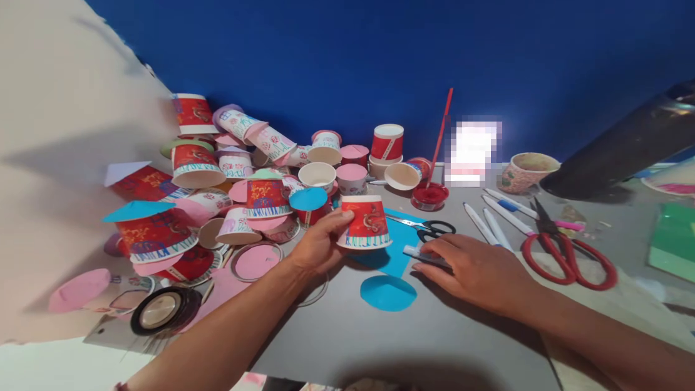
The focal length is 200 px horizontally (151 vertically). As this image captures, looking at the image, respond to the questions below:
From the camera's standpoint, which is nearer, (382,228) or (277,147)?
(382,228)

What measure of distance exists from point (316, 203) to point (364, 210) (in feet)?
0.33

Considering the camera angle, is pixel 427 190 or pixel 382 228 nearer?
pixel 382 228

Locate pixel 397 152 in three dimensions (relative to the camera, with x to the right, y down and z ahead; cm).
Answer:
(9.9, -11.2, 39.0)

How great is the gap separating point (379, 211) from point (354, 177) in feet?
0.49

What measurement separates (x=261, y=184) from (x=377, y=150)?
0.23 m

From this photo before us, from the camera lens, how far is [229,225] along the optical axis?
0.32m

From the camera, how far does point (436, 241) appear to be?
262 mm

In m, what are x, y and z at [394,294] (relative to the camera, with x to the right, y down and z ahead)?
(0.064, 0.179, 0.273)

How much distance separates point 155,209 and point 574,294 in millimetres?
552

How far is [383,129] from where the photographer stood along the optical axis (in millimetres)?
371

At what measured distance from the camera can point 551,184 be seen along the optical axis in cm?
38.4

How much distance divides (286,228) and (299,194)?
8.3 cm

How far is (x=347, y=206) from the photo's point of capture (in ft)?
0.84

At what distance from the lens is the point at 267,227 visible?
31.0 centimetres

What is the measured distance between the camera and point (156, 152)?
1.073 feet

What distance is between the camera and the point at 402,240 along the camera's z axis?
0.34 metres

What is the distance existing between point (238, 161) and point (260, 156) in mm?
66

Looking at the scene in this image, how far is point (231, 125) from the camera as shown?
366 mm

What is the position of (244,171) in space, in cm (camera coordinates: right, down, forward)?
(-19.7, -6.1, 38.2)
